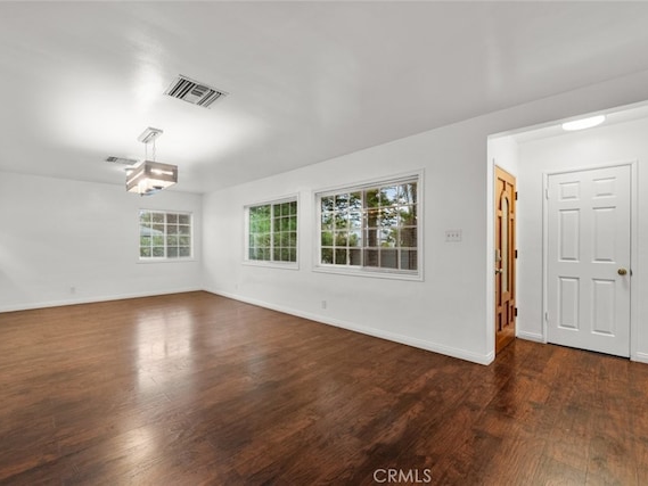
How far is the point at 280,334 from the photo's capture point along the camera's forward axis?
430 cm

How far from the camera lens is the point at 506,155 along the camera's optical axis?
11.9 ft

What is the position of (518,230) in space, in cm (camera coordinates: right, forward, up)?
(263, 399, 17)

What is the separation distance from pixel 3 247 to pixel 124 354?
4345 mm

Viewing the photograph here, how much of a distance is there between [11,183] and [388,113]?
7053 mm

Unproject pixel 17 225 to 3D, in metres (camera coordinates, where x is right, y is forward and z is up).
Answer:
(-5.73, 5.92, 0.32)

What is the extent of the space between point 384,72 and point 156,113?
2295mm

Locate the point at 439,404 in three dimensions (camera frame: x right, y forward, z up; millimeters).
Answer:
(918, 2377, -1284)

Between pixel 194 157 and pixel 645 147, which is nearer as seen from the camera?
pixel 645 147

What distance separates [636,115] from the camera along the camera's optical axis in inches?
121

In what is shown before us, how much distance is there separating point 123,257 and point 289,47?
22.6 feet

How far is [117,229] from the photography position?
706 cm

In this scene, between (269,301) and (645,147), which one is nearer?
(645,147)

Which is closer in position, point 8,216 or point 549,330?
point 549,330

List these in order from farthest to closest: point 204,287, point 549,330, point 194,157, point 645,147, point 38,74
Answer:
1. point 204,287
2. point 194,157
3. point 549,330
4. point 645,147
5. point 38,74

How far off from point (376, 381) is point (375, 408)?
1.46 ft

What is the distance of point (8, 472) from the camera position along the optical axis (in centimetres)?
177

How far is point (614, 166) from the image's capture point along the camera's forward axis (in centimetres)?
328

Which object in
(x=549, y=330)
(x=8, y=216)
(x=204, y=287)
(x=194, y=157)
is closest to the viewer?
(x=549, y=330)

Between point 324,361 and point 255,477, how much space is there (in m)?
1.66

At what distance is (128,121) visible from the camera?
3339 millimetres

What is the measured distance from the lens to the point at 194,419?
7.40 ft

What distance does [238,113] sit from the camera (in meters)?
3.11
